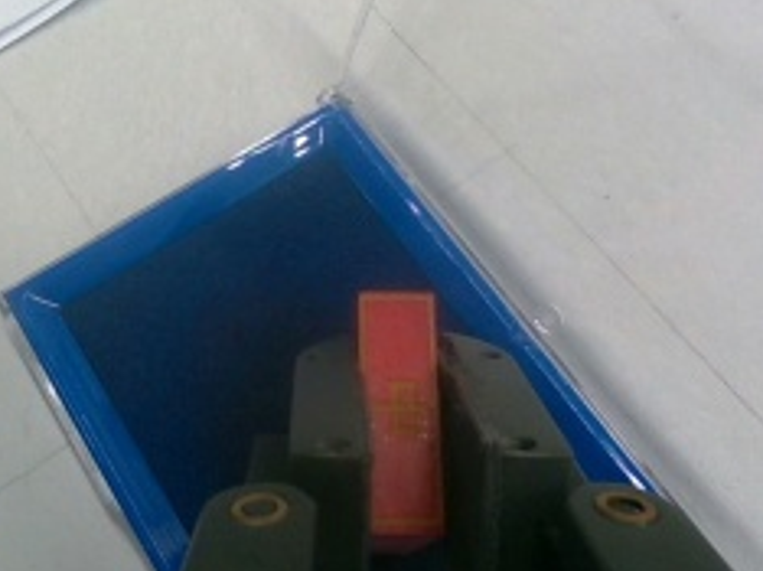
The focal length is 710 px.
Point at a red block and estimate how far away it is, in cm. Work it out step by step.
Position in the image: (399, 406)
Edge pixels: (396, 294), (405, 548)
Size in pixels = √((405 - 396)² + (548 - 294)²) = 254 px
Physical size ≈ 3.6 cm
Distance = focal length · physical size / size in pixels = 710 · 3.6 / 254 = 10.1 cm
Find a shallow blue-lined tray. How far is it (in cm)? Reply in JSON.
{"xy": [164, 321], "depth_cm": 14.2}
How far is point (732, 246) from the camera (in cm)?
15.9
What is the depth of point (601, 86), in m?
0.173
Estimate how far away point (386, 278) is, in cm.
14.4
